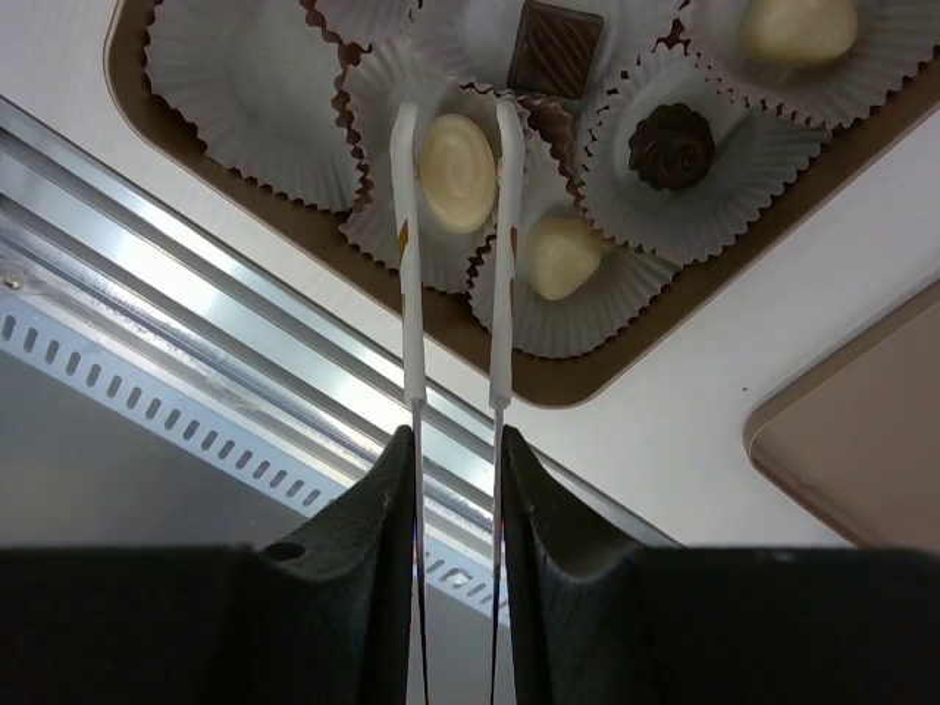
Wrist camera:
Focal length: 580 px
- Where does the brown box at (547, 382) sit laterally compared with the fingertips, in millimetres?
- right by 33 millimetres
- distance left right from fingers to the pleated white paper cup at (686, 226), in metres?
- right by 0.079 metres
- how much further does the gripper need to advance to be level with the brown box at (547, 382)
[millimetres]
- ~54 millimetres
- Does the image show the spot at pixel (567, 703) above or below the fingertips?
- below
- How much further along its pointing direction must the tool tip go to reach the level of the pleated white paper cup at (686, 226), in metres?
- ~0.082 metres
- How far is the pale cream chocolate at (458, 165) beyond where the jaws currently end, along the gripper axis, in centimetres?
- ~8.7 centimetres
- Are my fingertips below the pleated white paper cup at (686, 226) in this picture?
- yes
